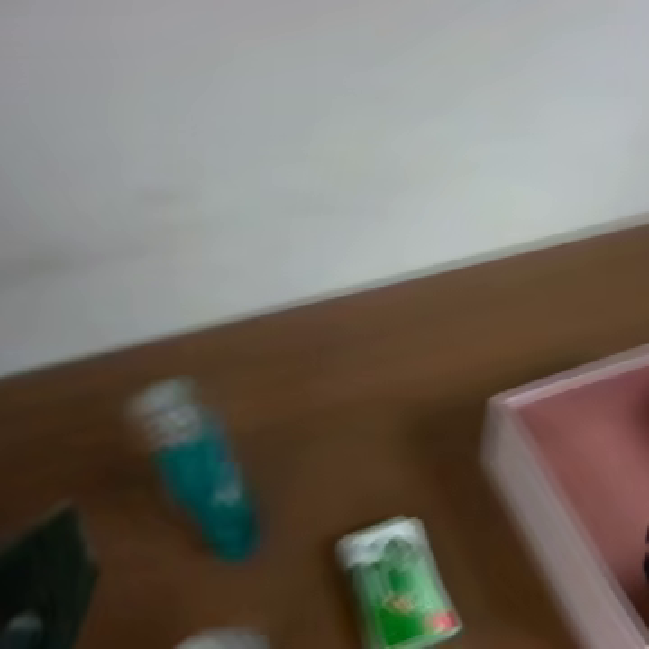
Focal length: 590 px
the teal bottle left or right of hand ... left
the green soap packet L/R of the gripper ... right
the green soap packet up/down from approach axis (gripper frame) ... down 29.0 centimetres
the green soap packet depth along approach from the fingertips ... 20.7 centimetres
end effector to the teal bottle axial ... 23.8 centimetres
